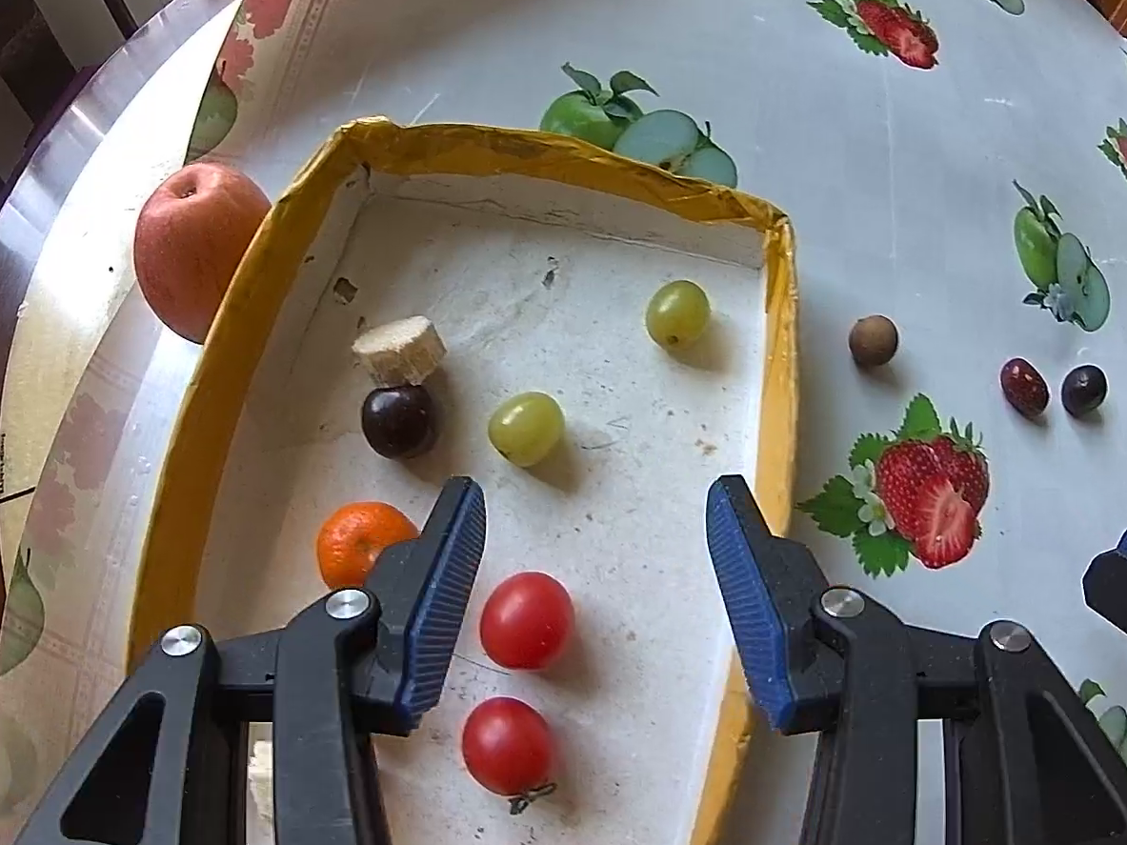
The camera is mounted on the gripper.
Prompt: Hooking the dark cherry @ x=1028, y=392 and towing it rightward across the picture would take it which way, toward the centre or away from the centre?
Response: away from the centre

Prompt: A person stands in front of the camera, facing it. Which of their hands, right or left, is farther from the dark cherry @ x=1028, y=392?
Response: right

